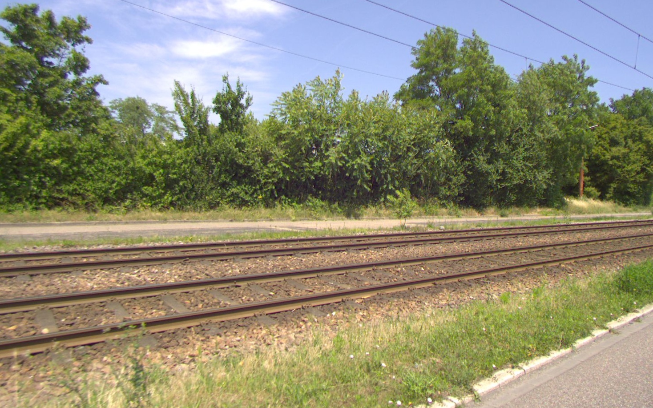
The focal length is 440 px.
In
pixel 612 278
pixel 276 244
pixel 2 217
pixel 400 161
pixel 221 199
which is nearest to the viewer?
pixel 612 278

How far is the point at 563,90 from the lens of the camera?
36.0m

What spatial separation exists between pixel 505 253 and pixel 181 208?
12.7 metres

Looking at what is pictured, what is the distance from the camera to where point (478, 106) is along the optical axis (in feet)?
88.9

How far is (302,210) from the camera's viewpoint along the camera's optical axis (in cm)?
2038

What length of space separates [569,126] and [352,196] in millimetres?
20708

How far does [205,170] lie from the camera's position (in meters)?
18.3

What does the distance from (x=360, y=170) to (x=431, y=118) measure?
596 cm

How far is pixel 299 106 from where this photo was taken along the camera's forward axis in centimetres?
2120

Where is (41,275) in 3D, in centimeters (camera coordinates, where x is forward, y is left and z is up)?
(679, 431, -104)

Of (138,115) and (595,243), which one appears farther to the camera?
(138,115)

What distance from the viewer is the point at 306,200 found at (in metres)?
21.5

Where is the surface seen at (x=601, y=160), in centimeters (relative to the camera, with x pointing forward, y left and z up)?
(5216, -3290, 503)

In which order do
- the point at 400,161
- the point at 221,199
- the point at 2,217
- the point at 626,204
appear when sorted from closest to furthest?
1. the point at 2,217
2. the point at 221,199
3. the point at 400,161
4. the point at 626,204

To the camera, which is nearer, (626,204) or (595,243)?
(595,243)

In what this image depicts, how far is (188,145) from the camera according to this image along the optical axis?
18.2 m

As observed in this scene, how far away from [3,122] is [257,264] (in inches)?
427

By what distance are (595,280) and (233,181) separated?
14624 millimetres

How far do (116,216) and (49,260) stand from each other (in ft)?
25.9

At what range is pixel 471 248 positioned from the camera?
1144cm

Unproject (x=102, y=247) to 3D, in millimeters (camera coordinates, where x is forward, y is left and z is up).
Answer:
(9525, 4766, -892)

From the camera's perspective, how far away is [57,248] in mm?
9087

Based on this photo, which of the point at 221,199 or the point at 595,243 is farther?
the point at 221,199
